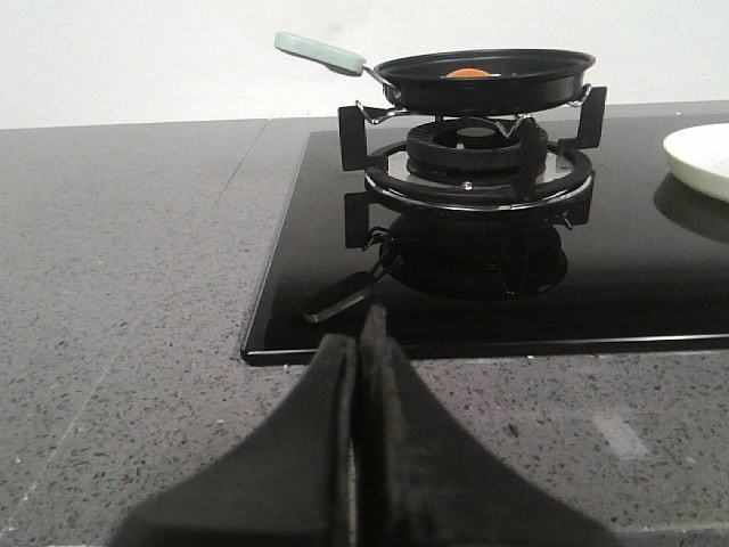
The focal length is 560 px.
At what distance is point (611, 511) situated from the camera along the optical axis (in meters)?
0.173

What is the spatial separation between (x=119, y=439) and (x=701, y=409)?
0.218m

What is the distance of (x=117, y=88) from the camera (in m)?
0.686

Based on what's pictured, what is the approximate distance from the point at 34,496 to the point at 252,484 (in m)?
0.168

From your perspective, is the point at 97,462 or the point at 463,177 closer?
the point at 97,462

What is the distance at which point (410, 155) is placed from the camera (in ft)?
1.448

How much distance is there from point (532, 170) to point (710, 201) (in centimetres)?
12.6

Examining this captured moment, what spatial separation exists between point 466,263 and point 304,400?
0.793ft

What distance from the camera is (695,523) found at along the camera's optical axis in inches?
6.61

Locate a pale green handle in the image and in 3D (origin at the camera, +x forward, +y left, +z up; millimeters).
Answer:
[320,54], at (376, 30, 130)

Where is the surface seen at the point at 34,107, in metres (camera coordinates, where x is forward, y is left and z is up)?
(0.693, 0.407, 0.173)

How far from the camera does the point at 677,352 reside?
0.797ft

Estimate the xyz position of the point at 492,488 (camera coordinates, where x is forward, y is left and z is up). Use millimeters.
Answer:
(65, -15, -28)

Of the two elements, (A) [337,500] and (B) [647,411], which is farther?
(B) [647,411]

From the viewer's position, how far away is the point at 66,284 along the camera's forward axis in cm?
32.5

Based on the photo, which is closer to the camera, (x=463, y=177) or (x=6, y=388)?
(x=6, y=388)

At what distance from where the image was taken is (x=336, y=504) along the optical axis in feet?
0.211

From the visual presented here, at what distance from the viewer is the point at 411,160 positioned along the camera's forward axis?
443 mm
